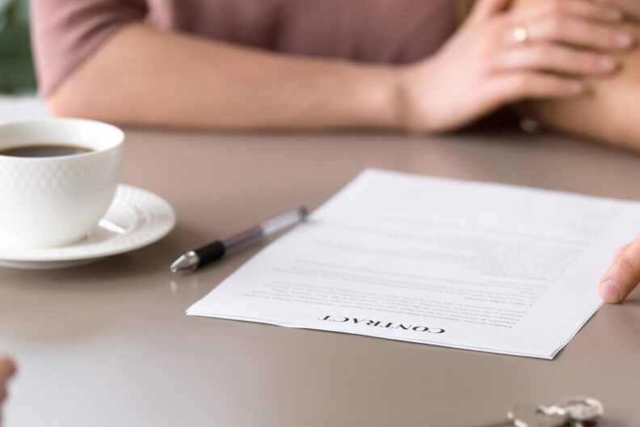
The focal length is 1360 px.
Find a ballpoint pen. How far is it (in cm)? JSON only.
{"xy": [236, 240], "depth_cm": 84.2}
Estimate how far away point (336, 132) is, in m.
1.116
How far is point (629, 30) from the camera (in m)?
1.092
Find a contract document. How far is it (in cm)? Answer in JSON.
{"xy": [439, 265], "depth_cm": 82.1}
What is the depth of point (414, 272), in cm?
81.1
